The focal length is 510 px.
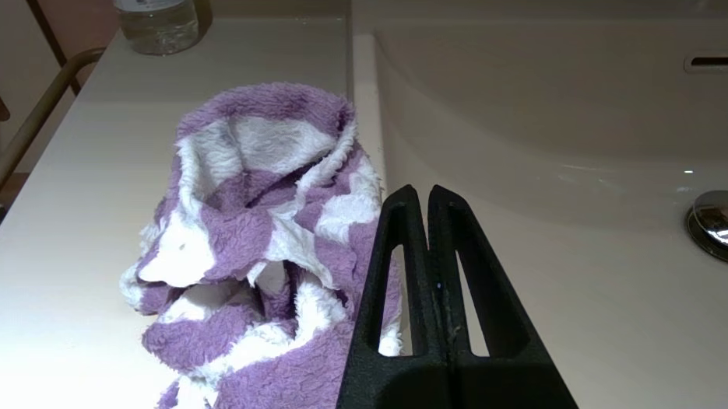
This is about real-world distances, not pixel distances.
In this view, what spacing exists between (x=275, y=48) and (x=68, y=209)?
25.5 cm

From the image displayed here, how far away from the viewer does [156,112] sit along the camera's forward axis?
42.9 centimetres

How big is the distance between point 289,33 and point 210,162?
13.50 inches

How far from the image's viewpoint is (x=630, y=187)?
40.7 cm

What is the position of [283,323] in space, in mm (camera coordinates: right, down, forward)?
(-29, 42, 179)

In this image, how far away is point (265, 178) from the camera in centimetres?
24.4

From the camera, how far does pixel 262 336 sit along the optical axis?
17.3 cm

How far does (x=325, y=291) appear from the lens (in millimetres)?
185

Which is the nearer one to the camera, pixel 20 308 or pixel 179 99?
pixel 20 308

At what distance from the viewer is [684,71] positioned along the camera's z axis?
0.428 meters

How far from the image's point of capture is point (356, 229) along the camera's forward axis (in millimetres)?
209

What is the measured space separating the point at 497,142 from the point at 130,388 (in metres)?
0.340

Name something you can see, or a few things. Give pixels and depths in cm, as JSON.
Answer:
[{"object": "towel", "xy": [244, 266], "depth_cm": 17.3}]

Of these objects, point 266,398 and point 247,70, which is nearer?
point 266,398

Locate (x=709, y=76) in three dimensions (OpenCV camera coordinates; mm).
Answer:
(297, -110, 428)

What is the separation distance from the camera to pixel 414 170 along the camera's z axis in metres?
0.404

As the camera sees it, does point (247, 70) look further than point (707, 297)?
Yes

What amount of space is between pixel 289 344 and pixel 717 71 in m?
0.446
